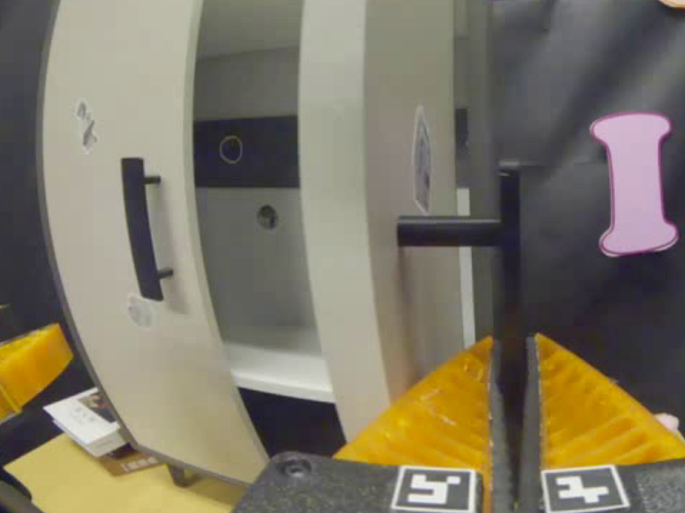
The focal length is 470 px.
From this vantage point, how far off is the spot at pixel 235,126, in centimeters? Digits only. 37.8
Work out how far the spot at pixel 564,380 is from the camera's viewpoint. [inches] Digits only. 4.2
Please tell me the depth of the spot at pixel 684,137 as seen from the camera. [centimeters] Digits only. 49.8
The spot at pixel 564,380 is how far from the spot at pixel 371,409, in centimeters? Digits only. 5.2
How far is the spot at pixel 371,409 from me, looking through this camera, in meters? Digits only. 0.121
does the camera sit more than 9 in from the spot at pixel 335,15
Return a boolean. false
